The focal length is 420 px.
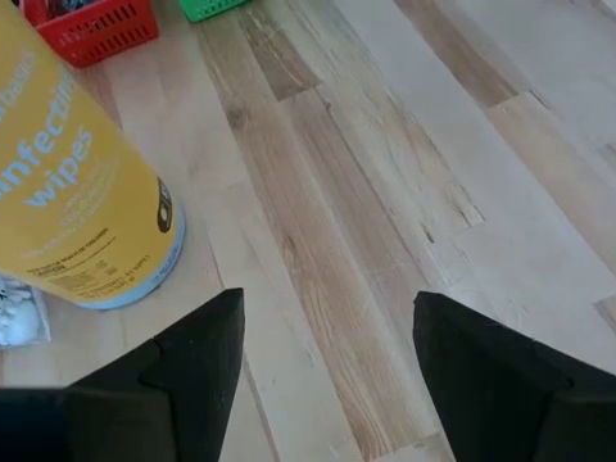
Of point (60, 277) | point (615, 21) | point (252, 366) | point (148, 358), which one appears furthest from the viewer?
point (615, 21)

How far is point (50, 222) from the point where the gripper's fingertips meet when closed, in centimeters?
15.1

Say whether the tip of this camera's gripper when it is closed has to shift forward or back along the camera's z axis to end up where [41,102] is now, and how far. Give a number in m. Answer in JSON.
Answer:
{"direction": "forward", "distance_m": 0.056}

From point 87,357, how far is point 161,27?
315 mm

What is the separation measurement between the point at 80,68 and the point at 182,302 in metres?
0.27

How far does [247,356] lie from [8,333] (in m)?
0.17

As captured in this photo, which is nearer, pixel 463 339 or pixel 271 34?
pixel 463 339

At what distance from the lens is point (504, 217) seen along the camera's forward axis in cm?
27.4

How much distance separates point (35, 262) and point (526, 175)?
0.30 metres

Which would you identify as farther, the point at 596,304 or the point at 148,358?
the point at 596,304

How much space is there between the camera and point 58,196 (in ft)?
0.60

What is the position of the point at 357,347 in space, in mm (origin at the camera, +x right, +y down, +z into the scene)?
(29, 70, 252)

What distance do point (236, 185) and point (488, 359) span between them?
0.858ft

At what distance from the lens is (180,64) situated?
14.90 inches

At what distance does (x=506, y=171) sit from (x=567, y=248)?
6.3cm

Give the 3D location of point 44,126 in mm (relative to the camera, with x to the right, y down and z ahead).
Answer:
(-109, -43, 167)

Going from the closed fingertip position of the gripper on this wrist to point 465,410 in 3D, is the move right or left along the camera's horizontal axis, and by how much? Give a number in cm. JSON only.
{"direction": "right", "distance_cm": 2.5}

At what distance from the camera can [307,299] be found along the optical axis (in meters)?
0.27

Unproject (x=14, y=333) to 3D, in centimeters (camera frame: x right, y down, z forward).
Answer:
(-20.1, 7.0, 27.4)

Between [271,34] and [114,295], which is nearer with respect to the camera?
[114,295]

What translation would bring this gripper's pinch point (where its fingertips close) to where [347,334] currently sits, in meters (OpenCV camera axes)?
(0.018, 0.044, 0.147)

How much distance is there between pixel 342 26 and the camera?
1.206 ft

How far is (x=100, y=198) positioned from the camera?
0.680 ft

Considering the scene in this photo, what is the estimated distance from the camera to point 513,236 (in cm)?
26.7

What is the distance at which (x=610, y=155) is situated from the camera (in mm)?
281

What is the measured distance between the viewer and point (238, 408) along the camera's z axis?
247 millimetres

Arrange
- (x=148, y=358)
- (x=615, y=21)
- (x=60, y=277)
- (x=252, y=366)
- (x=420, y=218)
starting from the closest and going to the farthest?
1. (x=148, y=358)
2. (x=60, y=277)
3. (x=252, y=366)
4. (x=420, y=218)
5. (x=615, y=21)
